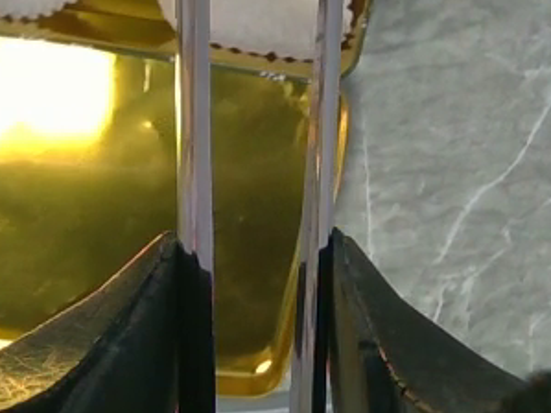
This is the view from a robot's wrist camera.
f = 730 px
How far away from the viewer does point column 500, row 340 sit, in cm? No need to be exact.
39 centimeters.
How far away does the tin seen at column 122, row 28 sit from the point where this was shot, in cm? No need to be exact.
27 centimeters.
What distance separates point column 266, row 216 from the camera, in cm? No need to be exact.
34 centimeters.
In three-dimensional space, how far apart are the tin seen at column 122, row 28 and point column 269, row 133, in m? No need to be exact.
0.08 meters.
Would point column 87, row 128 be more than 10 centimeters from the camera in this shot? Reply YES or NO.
YES.
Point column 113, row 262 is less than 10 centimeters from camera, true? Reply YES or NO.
NO.
